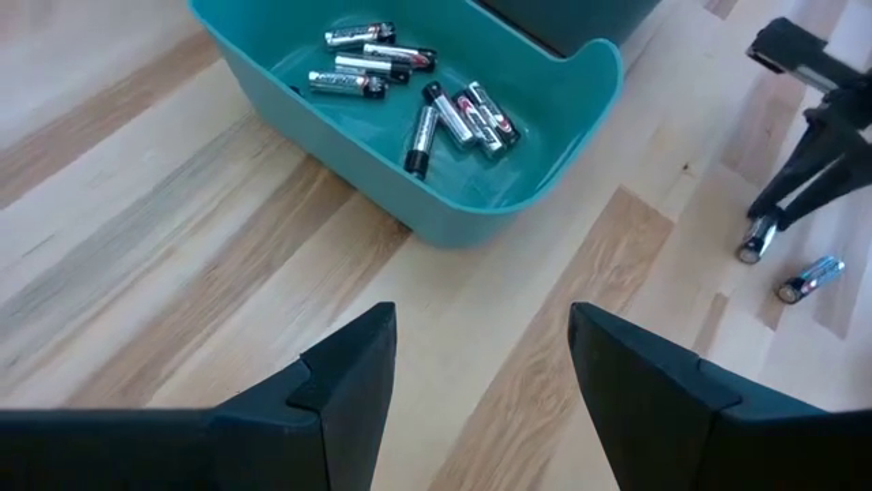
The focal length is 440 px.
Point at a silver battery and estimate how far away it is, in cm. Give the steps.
Location: (492, 143)
Edges: (456, 95), (500, 156)
Size in the image = √((500 − 456)² + (156 − 95)²) = 75 px
Actual size ≈ 5.2 cm
Depth = focal length × actual size ÷ size in the image = 440 × 5.2 ÷ 75 = 30.5 cm
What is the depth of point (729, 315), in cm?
28.1
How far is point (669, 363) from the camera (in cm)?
7.3
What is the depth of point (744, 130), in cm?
34.3
